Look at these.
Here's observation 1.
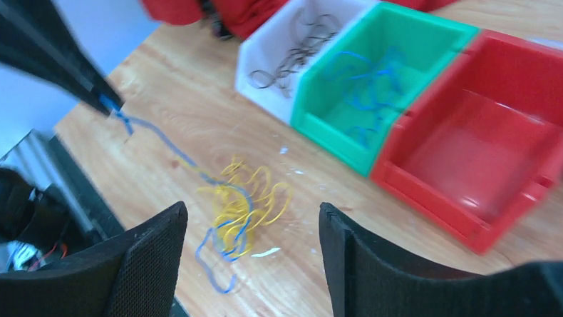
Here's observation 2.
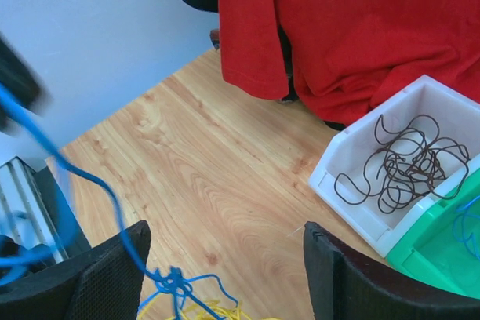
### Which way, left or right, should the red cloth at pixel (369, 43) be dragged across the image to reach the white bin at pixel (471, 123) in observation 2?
right

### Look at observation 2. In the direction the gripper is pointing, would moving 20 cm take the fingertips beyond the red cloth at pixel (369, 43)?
no

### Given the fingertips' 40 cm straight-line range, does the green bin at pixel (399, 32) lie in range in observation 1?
yes

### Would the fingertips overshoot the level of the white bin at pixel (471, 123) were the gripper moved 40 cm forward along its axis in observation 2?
yes

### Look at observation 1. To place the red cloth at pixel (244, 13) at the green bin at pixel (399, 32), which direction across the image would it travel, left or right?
right

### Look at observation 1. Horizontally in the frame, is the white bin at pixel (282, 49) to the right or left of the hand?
right

